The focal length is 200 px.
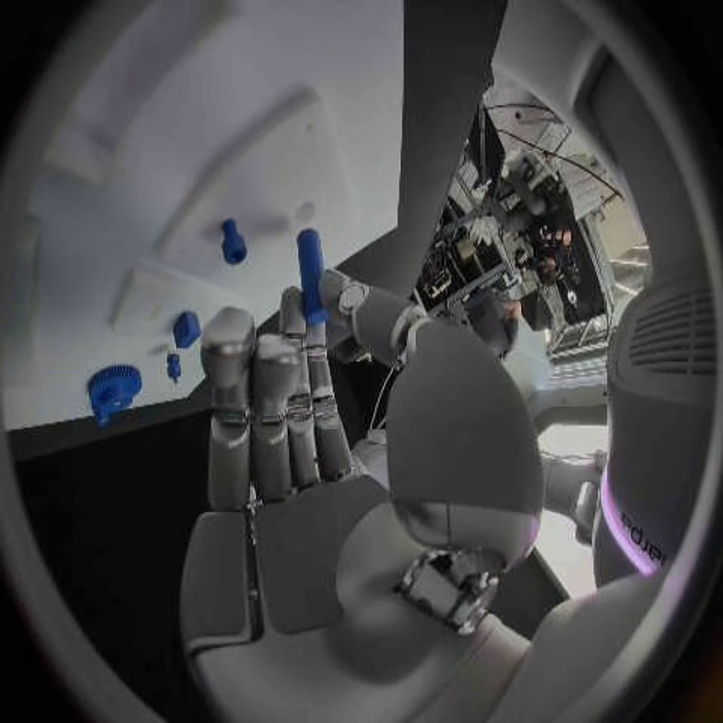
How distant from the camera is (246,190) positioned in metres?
0.09

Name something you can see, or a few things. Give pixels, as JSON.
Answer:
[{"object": "blue peg", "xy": [311, 270]}]

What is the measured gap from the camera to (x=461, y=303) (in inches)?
44.52

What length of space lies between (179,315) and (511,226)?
2.48 metres

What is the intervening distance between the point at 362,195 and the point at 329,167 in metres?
0.05

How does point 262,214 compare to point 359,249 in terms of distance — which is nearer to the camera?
point 262,214

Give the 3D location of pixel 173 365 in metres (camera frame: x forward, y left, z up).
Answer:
(0.145, 0.172, -0.003)

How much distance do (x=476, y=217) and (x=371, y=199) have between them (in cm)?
128.2

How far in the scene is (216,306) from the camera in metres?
0.15

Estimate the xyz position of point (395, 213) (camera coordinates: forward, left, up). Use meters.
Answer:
(0.189, -0.042, 0.125)

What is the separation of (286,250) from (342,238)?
0.191 ft

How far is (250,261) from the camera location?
0.14 meters

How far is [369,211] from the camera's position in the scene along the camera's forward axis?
167 millimetres

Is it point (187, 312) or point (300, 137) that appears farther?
point (187, 312)

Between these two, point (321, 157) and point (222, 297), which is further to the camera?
point (222, 297)

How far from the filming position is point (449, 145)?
0.413 feet

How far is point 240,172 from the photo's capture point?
0.07 m

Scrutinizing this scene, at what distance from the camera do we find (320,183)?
4.36 inches
